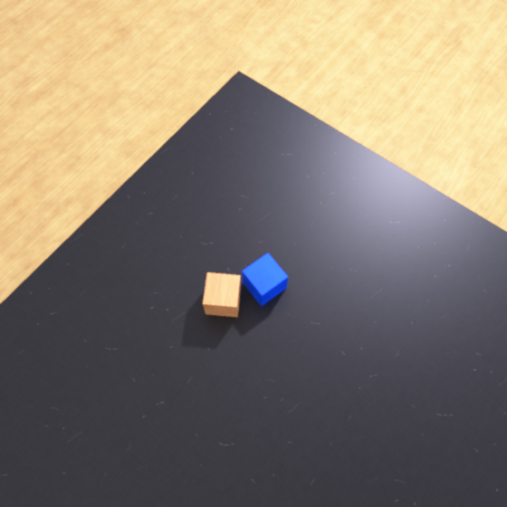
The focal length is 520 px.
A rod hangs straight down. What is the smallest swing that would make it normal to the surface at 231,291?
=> 0 degrees
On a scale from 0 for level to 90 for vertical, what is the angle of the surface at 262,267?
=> 0 degrees
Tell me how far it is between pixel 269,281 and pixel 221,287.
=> 3.0 in
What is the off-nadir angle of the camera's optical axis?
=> 24 degrees
